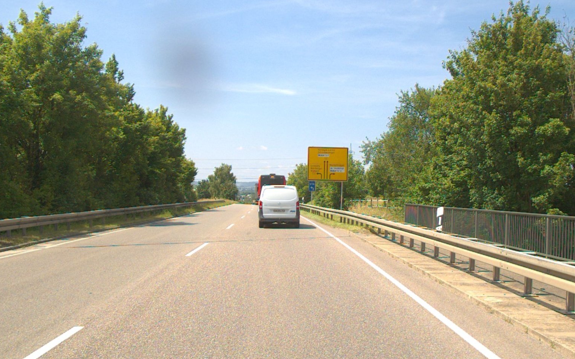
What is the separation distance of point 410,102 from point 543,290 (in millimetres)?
27779

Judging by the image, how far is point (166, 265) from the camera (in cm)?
1296

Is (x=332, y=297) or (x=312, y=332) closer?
(x=312, y=332)

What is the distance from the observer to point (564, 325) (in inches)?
269

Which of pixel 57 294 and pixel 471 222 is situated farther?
pixel 471 222

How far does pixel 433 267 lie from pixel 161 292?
18.5 feet

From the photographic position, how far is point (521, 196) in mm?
23323

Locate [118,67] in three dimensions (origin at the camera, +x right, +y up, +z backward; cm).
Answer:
(-1162, 730, -4222)

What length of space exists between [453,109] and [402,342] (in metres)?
17.9

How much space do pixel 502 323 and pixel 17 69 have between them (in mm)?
25963

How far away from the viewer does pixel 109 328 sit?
22.6 ft

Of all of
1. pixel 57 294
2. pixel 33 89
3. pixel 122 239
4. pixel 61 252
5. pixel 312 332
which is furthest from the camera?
pixel 33 89

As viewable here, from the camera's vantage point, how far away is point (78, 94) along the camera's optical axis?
29781 millimetres

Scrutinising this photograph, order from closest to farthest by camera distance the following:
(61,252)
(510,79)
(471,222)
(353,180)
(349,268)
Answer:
(349,268) → (61,252) → (471,222) → (510,79) → (353,180)

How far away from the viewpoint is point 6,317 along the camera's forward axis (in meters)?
7.57

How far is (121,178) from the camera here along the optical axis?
155 feet

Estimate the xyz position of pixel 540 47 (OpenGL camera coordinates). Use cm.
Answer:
(937, 465, -2253)

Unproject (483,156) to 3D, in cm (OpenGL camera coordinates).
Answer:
(728, 81, -2259)

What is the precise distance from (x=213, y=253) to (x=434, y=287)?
23.1 feet

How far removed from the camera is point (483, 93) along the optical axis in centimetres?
2202

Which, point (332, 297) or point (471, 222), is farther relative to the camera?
point (471, 222)

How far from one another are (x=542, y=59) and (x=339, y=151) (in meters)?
35.6

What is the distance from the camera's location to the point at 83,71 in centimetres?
3082
